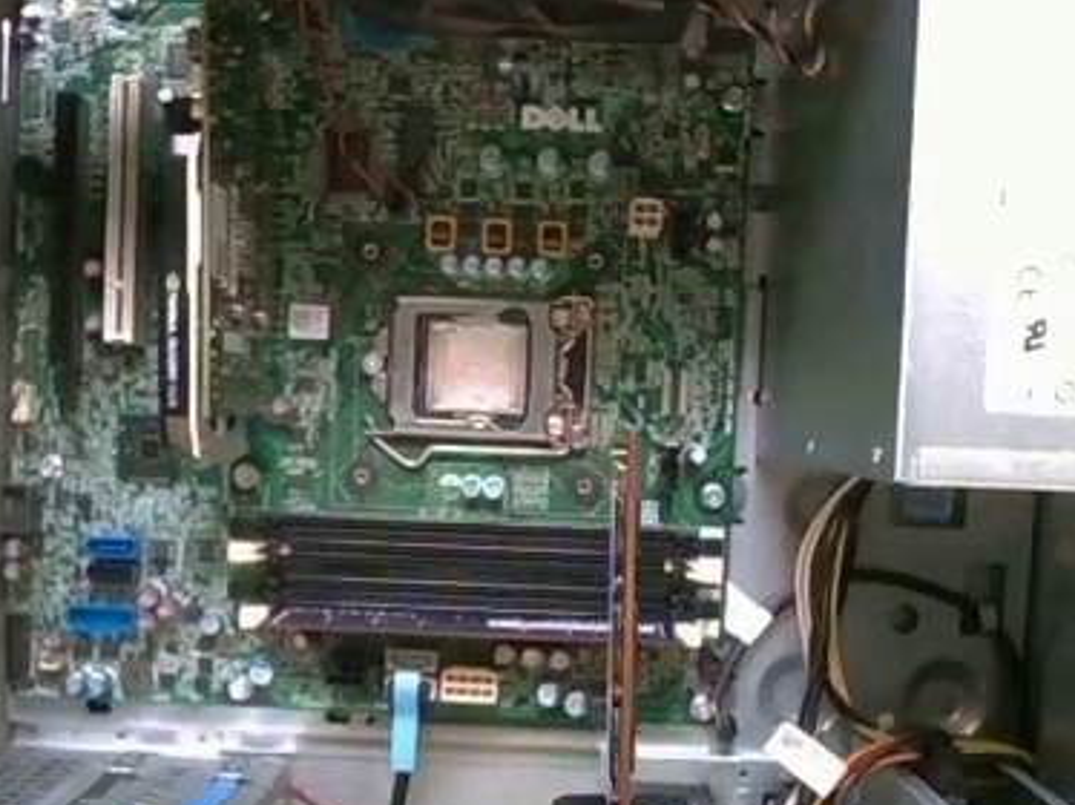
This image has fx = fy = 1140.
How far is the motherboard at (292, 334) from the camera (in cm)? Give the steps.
Real span ≈ 24.3 cm
Edges: (15, 317), (738, 362)
Span in pixels = √((738 − 15)² + (362 − 317)²) = 724 px
Distance from the camera = focal length × real span ÷ span in pixels = 1140 × 24.3 ÷ 724 = 38.3 cm
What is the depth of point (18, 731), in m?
0.397
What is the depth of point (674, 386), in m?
0.381
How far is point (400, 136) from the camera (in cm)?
37.6
